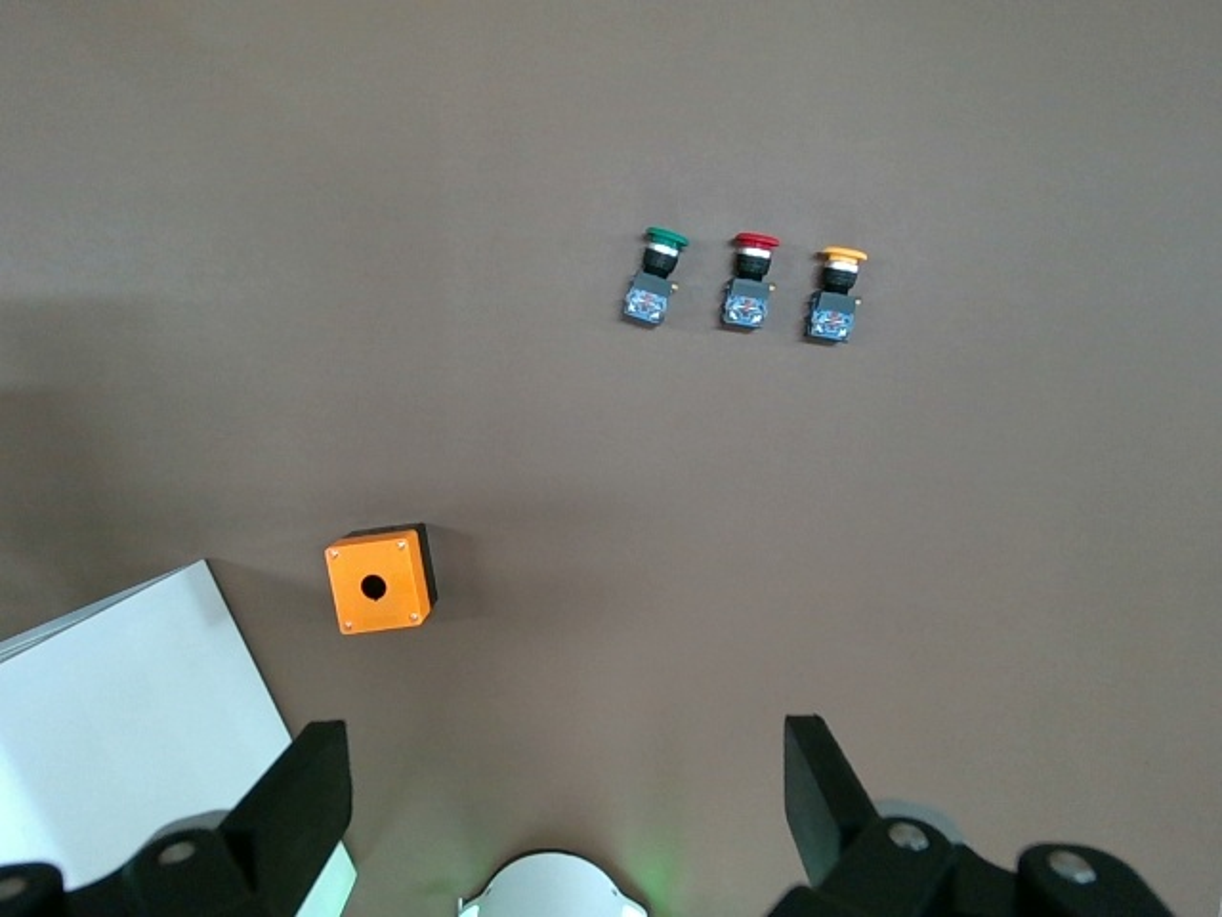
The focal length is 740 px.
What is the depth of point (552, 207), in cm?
64.7
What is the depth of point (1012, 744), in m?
0.723
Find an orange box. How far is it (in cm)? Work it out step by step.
Location: (379, 568)
Edges: (373, 530), (389, 626)
Size in the image = √((389 − 373)² + (626 − 530)²) = 97 px
Real size ≈ 8.4 cm
Distance = focal length × real size ÷ size in the image = 740 × 8.4 ÷ 97 = 64.1 cm
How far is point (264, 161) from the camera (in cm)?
64.1
